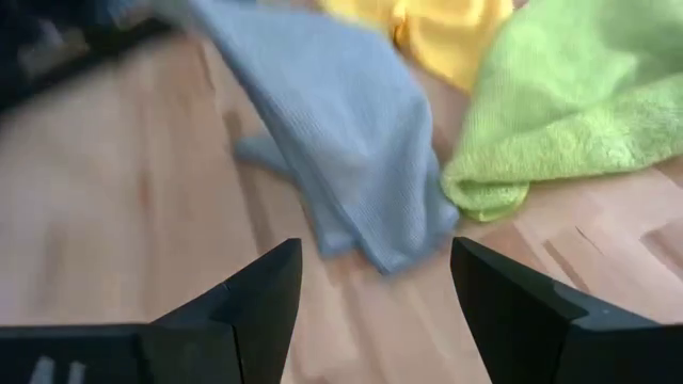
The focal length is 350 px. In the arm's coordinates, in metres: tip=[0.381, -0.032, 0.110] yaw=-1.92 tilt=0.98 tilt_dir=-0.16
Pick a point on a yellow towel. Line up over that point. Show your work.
Yellow towel: at (442, 30)
Going straight down, the gripper lands at: (420, 334)
Gap right in the picture ≈ 0.050 m
Gap up in the picture ≈ 0.257 m
Picture right, in the arm's axes = (cos(yaw), sin(yaw)) = (cos(-1.92), sin(-1.92)) = (-0.342, -0.940)
Picture up, in the arm's axes = (-sin(yaw), cos(yaw)) = (0.940, -0.342)
Move = gap right × picture right + gap up × picture up = 0.050 × (-0.342, -0.940) + 0.257 × (0.940, -0.342) = (0.224, -0.135) m
Goal = tip + move = (0.381, -0.032) + (0.224, -0.135) = (0.605, -0.167) m
Length of the move = √(0.224² + (-0.135)²) = 0.262 m
Lined up before the move (within 0.02 m)? 0.262 ≥ 0.02, so no
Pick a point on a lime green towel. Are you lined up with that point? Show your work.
Lime green towel: at (574, 115)
Going straight down, the gripper lands at: (420, 334)
Gap right in the picture ≈ 0.118 m
Gap up in the picture ≈ 0.126 m
Picture right, in the arm's axes = (cos(yaw), sin(yaw)) = (cos(-1.92), sin(-1.92)) = (-0.342, -0.940)
Picture up, in the arm's axes = (-sin(yaw), cos(yaw)) = (0.940, -0.342)
Move = gap right × picture right + gap up × picture up = 0.118 × (-0.342, -0.940) + 0.126 × (0.940, -0.342) = (0.078, -0.154) m
Goal = tip + move = (0.381, -0.032) + (0.078, -0.154) = (0.459, -0.186) m
Length of the move = √(0.078² + (-0.154)²) = 0.173 m
Lined up (within 0.02 m)? 0.173 ≥ 0.02, so no
